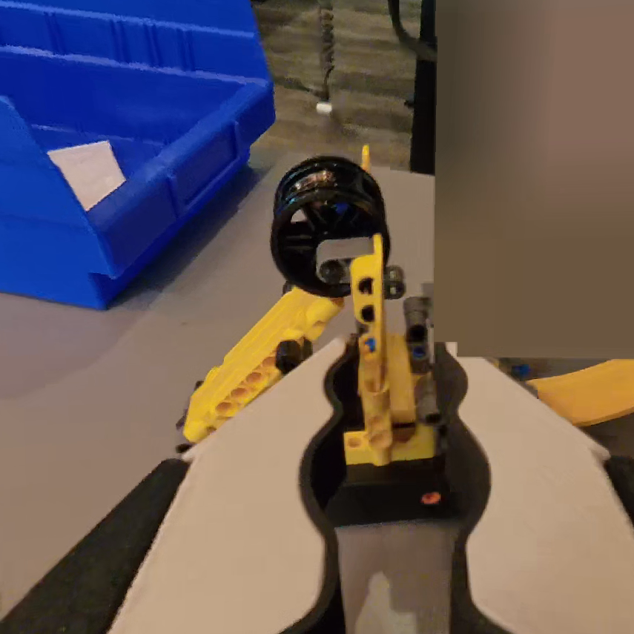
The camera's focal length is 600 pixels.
(1) Which would the camera see as farther away: point (288, 47) or point (226, 201)? Tell me briefly.
Solution: point (288, 47)
(2) Checking: how far is point (280, 227) from my camera right now? Answer in centimetres. Tell me briefly.
Solution: 15.9 cm.
(3) camera to point (385, 137) distance pls
Answer in centimetres. Tell me briefly.
Solution: Estimated at 235.0 cm.
(4) What's the depth to point (58, 391)? Answer in centimetres. Answer in a sentence.
Solution: That's 27.2 cm.
(5) how far away is point (193, 69) from the camera in this shot
Answer in centimetres. Answer in a sentence.
Solution: It's roughly 43.6 cm from the lens.
(6) Depth reading at point (131, 100)? Answer in centimetres. Answer in a sentence.
Solution: It's about 46.1 cm away.
